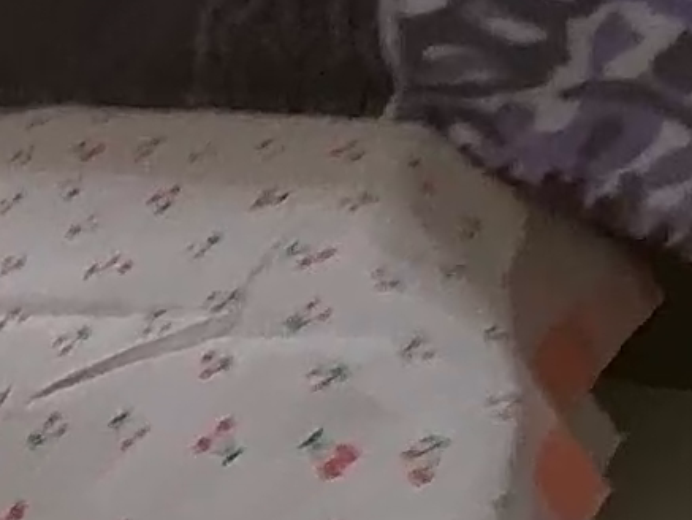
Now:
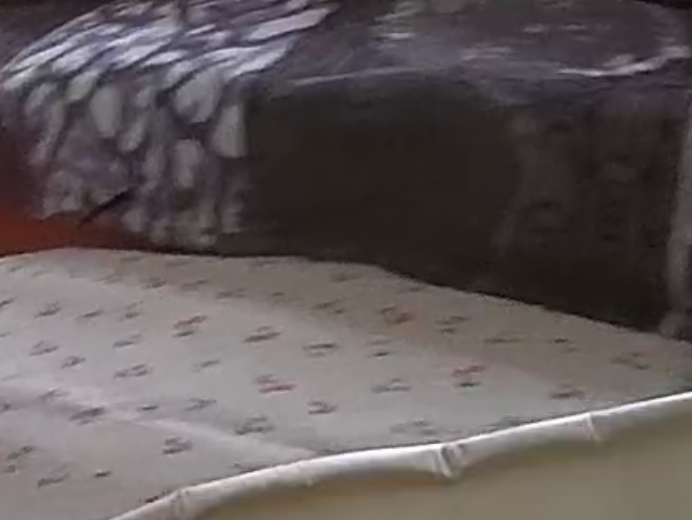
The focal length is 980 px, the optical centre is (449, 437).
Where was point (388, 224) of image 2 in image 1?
[81, 56]
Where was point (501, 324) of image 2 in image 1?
[201, 137]
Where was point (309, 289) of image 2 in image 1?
[1, 141]
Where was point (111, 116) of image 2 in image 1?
out of view
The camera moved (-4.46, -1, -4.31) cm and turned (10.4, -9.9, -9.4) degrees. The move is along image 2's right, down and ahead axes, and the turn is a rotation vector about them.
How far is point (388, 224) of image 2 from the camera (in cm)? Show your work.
In image 1: (81, 56)
Lens distortion: too large to triangulate
Estimated depth ≈ 54.3 cm
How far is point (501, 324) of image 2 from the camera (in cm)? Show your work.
In image 1: (201, 137)
Lens distortion: too large to triangulate
Estimated depth ≈ 47.6 cm
